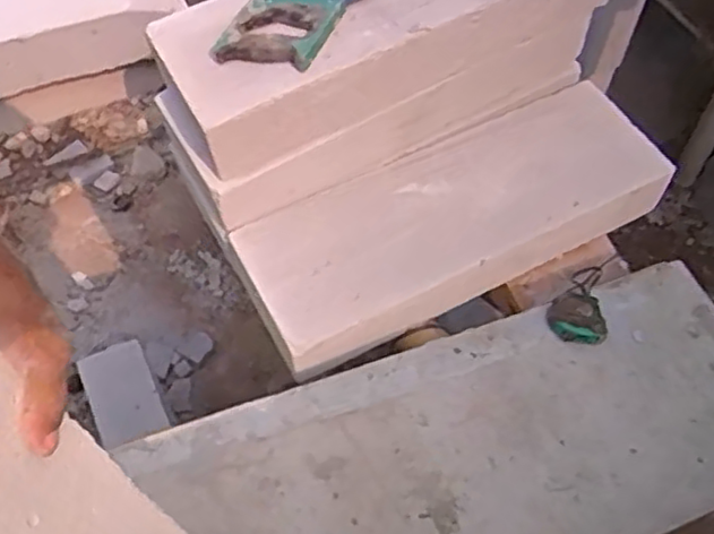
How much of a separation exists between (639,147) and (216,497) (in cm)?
69.0

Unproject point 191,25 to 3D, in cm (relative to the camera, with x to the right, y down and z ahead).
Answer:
(-20.2, -29.5, 93.0)

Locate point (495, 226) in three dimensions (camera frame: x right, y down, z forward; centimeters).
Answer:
(17.7, -5.2, 98.0)

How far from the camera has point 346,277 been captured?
0.95 m

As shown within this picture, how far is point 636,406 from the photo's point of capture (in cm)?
87.1

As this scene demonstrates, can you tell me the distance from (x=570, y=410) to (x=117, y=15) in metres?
0.81

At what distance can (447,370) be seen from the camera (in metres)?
0.89

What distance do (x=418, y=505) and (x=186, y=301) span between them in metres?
2.04

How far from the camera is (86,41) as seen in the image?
1094mm

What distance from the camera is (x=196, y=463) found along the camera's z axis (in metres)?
0.82

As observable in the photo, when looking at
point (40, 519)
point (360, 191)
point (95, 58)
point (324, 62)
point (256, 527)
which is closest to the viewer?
point (40, 519)

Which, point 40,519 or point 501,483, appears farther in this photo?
point 501,483

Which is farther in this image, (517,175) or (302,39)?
(517,175)

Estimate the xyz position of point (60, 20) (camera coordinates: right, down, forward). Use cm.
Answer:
(-42.2, -35.1, 108.3)

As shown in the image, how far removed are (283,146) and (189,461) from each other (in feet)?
1.23

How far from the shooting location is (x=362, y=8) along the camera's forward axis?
2.910ft

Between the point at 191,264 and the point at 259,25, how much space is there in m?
2.02

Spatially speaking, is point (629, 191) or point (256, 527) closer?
point (256, 527)

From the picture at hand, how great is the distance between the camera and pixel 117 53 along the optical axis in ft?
3.62

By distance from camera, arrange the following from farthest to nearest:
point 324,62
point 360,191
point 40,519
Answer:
1. point 360,191
2. point 324,62
3. point 40,519

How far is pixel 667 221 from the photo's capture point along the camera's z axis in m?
2.75

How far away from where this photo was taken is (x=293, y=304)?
3.024ft

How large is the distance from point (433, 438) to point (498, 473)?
7.8 cm
